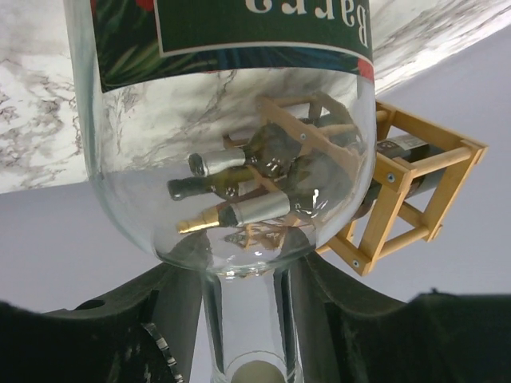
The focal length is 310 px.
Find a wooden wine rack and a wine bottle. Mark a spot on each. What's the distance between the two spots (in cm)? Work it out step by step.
Wooden wine rack: at (464, 152), depth ≈ 30.1 cm
Wine bottle: at (233, 183), depth ≈ 8.7 cm
Difference in the image plane ≈ 21.0 cm
Depth difference = 30.1 − 8.7 = 21.4 cm
Total distance = √(difference in the image plane² + depth difference²) = √(21.0² + 21.4²) = 30.0 cm
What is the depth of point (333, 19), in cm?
8.3
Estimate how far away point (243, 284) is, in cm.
10.5
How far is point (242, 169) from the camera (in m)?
0.087
